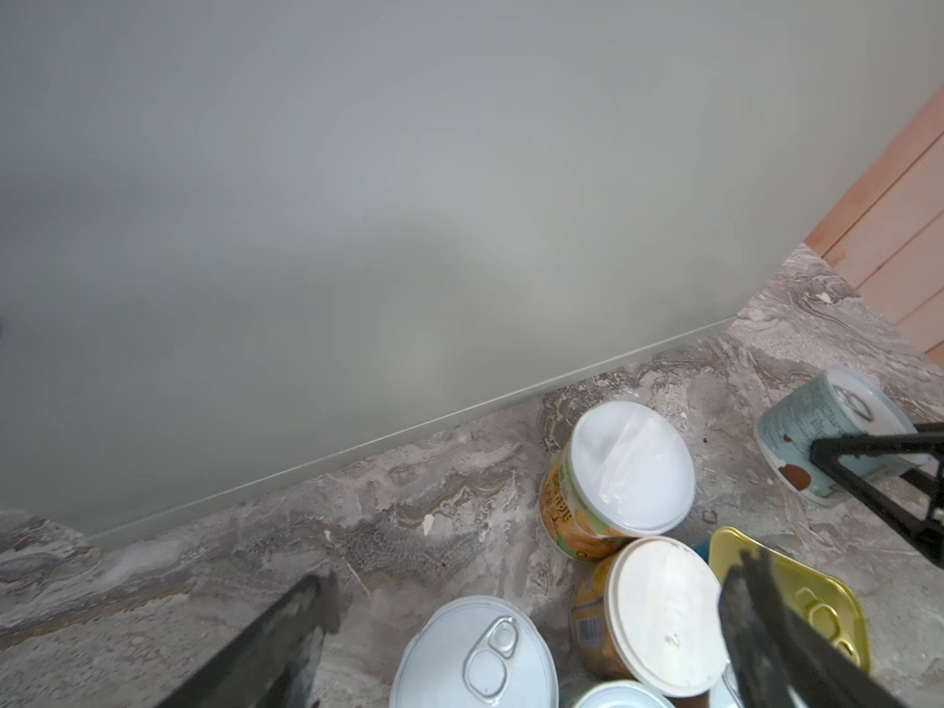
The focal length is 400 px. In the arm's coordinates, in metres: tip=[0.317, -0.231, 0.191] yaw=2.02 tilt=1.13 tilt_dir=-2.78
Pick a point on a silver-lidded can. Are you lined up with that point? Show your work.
Silver-lidded can: at (838, 404)
Going straight down, the gripper lands at: (471, 643)
Error right in the image: about 0.221 m
Error up in the image: about 0.117 m
Image right, in the arm's axes = (cos(yaw), sin(yaw)) = (cos(2.02), sin(2.02)) = (-0.434, 0.901)
Image up, in the arm's axes = (-sin(yaw), cos(yaw)) = (-0.901, -0.434)
Move = error right * image right + error up * image up = 0.221 * (-0.434, 0.901) + 0.117 * (-0.901, -0.434) = (-0.201, 0.148) m
Target = tip + move = (0.317, -0.231) + (-0.201, 0.148) = (0.116, -0.083) m
Length of the move = sqrt((-0.201)^2 + 0.148^2) = 0.250 m
Lined up (within 0.02 m)? 0.250 >= 0.02, so no
